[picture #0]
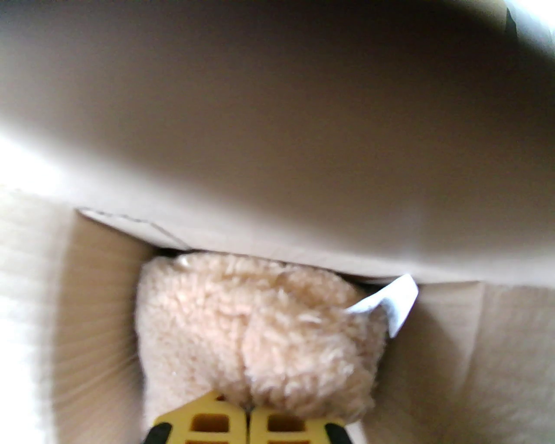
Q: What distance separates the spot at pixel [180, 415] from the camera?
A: 6.4 centimeters
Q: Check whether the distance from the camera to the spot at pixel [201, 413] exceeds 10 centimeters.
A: no
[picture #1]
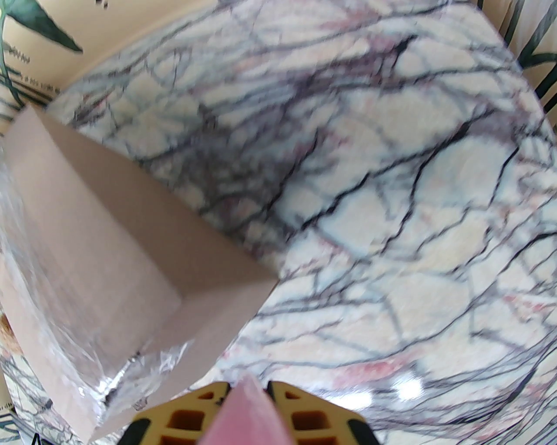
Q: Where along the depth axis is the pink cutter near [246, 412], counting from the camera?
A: 6.4 centimeters
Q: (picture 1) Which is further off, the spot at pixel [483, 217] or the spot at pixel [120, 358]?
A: the spot at pixel [483, 217]
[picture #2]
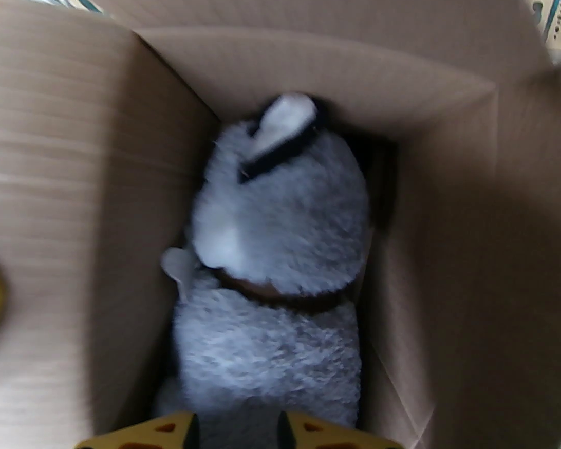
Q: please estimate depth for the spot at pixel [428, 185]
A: 14.2 centimeters
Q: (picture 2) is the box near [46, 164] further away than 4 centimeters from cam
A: yes
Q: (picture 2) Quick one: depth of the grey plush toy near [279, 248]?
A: 15.3 centimeters
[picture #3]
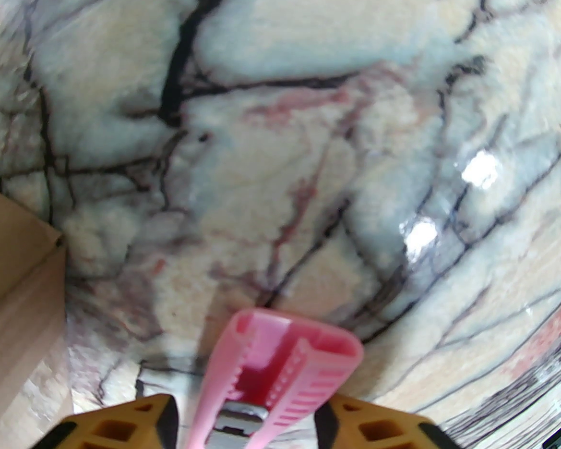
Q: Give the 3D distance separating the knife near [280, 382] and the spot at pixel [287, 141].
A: 5.9 centimeters
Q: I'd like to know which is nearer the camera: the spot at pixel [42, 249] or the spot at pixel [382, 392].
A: the spot at pixel [42, 249]
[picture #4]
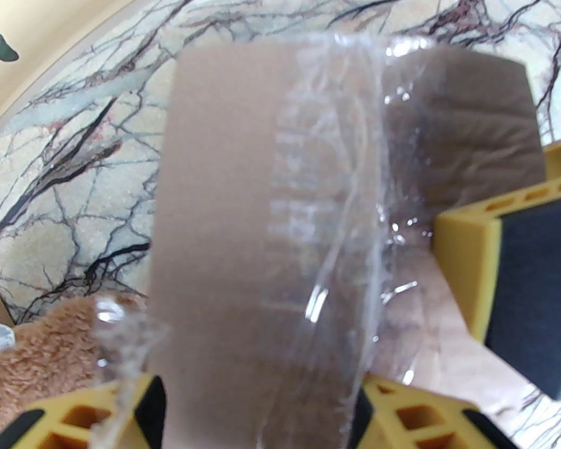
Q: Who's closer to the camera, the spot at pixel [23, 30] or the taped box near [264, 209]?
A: the taped box near [264, 209]
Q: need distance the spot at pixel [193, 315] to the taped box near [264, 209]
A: 3.8 centimeters
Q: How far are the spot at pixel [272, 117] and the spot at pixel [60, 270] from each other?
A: 27.3 centimeters
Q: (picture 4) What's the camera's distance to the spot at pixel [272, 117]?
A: 10.1 centimeters
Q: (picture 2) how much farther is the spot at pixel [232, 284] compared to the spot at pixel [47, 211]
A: 7.8 centimeters
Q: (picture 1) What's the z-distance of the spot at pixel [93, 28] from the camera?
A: 33.9 centimeters
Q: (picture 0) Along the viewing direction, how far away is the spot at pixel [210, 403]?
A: 7.0 centimeters
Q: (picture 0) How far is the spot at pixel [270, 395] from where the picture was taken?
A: 7.0 centimeters
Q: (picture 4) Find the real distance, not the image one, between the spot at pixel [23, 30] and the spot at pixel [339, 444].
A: 40.0 centimeters
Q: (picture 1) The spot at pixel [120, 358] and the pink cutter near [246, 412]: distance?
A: 7.1 centimeters
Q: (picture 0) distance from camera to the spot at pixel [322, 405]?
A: 6.7 centimeters
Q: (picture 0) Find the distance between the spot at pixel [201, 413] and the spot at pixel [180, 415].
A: 0.6 centimeters
